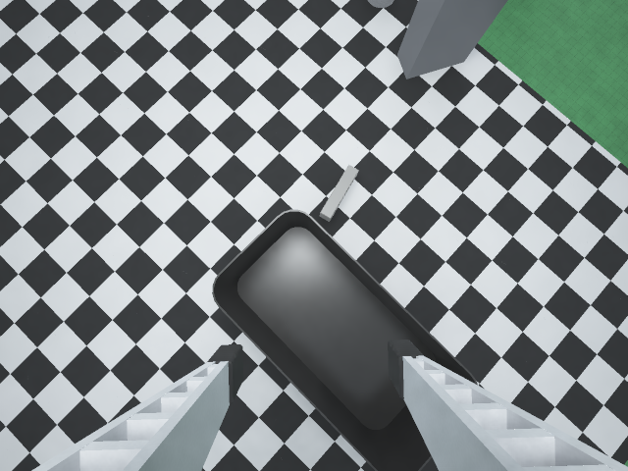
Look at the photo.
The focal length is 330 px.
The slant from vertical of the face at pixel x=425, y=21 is 0 deg.
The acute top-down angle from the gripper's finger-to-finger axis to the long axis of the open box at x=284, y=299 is 46 deg.
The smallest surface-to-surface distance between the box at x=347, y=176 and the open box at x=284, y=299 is 2 cm.
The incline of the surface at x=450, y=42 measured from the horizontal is 90 deg.
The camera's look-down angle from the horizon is 83 deg.
